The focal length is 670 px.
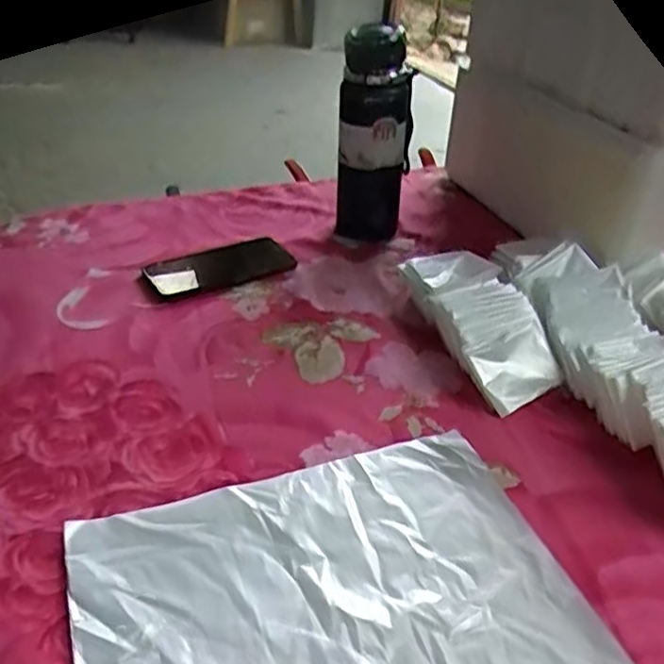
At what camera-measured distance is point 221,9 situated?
2.06m

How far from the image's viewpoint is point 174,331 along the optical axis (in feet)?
2.11

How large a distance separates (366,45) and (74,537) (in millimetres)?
529

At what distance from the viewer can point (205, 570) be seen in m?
0.44

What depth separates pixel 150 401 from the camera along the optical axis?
569 mm

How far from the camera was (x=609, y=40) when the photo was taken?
65.3 centimetres

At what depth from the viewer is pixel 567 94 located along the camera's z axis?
2.344ft

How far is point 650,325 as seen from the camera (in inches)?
24.53

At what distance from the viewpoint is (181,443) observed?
0.53m

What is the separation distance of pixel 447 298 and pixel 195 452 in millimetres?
276

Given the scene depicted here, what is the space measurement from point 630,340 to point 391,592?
1.085ft

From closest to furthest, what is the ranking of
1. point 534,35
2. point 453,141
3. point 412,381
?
1. point 412,381
2. point 534,35
3. point 453,141

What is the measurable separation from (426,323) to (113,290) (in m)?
0.32

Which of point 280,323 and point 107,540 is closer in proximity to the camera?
point 107,540

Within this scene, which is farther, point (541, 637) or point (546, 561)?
point (546, 561)

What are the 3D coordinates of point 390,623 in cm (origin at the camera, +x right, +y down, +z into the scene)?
(3.6, 18.0, 41.4)

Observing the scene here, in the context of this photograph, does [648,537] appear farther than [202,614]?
Yes

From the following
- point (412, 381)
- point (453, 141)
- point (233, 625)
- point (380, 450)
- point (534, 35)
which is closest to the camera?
point (233, 625)

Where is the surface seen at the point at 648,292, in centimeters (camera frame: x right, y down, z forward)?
(30.9, -3.8, 65.8)

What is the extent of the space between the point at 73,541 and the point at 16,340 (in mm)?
233

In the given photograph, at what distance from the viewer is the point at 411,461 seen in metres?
0.53

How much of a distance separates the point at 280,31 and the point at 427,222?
1.90 m

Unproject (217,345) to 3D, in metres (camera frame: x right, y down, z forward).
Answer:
(-0.108, 0.013, 0.631)
